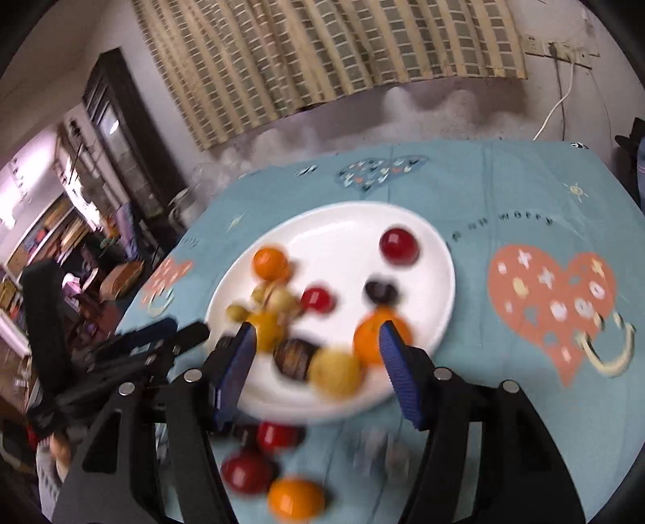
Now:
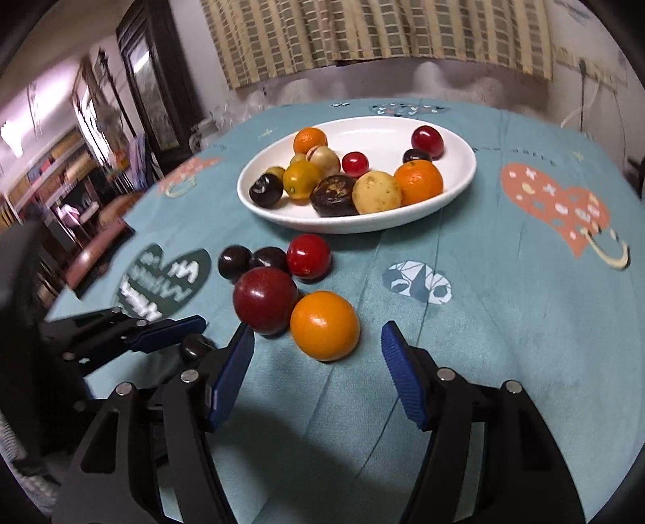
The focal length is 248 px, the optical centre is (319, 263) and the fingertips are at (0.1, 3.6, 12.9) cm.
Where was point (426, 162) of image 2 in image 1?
[392, 308]
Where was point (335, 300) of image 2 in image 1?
[301, 486]
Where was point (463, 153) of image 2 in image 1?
[440, 268]
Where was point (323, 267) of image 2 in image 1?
[292, 444]
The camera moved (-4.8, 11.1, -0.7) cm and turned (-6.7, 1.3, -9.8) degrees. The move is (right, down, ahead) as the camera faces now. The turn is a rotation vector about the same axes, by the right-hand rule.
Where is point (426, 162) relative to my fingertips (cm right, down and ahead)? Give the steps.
Same point in image 1: (392, 308)
Lens distortion: too large to triangulate
Depth by eye ≈ 17.8 cm
Right of the camera ≈ 8.8 cm
Down from the camera ≈ -8.3 cm
From the fingertips = (right, down, depth) - fingertips = (8.8, -8.3, 17.8) - (0.1, 3.6, 12.9) = (8.7, -11.9, 4.9) cm
Would the fingertips close on that exact spot? no
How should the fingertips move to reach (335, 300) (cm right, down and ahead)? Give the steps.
Same point in image 1: (301, 486)
Lens distortion: too large to triangulate
Depth by eye ≈ 12.8 cm
Right of the camera = (x - centre x) × depth / focal length = (335 - 319) × 12.8 / 248 = 0.8 cm
Down from the camera = (y - centre y) × depth / focal length = (300 - 263) × 12.8 / 248 = 1.9 cm
From the fingertips = (right, down, depth) - fingertips = (0.8, 1.9, 12.8) - (0.1, 3.6, 12.9) = (0.7, -1.7, -0.1) cm
Would the fingertips close on that exact spot? maybe
